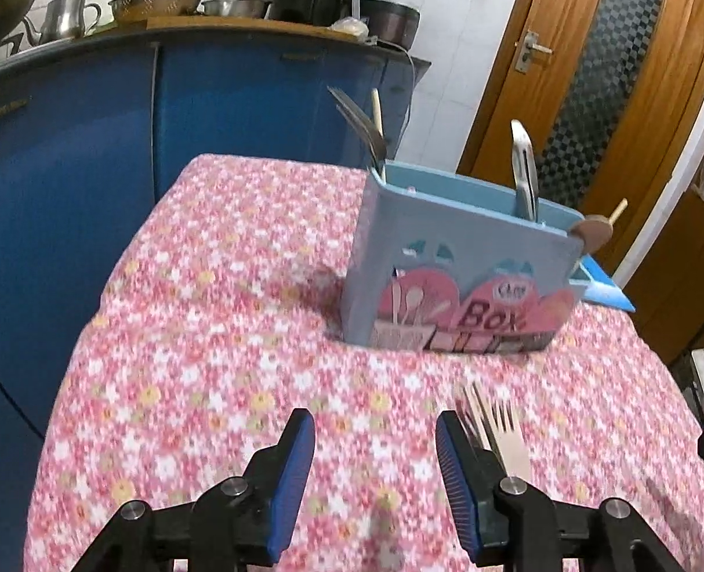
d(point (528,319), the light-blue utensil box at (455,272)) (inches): 3.2
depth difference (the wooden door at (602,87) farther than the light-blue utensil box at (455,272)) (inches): 30.1
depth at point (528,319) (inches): 9.6
